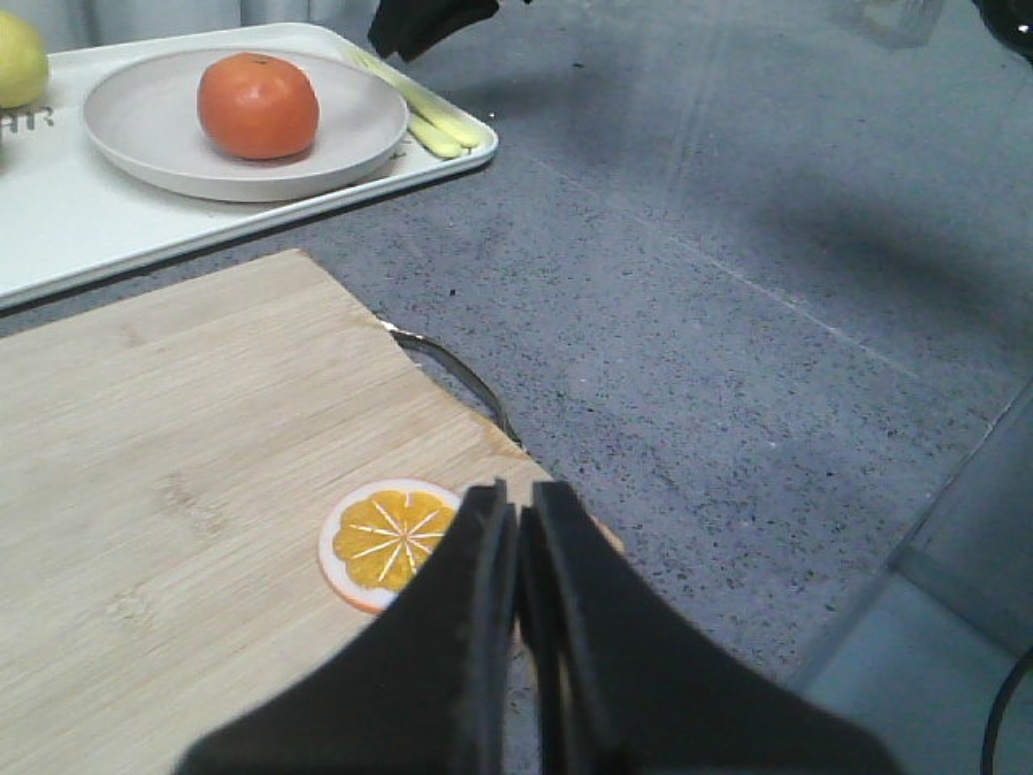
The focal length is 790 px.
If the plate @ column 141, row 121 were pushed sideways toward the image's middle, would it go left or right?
Right
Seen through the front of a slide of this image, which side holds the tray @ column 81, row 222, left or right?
Left
